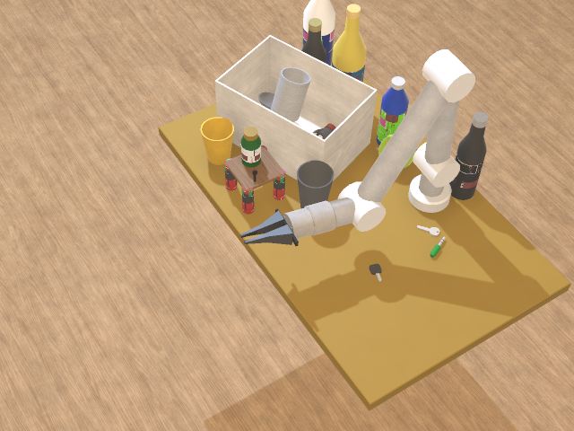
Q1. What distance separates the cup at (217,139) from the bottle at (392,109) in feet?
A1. Close to 1.3 feet.

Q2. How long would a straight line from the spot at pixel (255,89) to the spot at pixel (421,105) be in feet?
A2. Around 1.8 feet, point to point.

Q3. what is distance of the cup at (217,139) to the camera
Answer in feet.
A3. Roughly 6.7 feet.

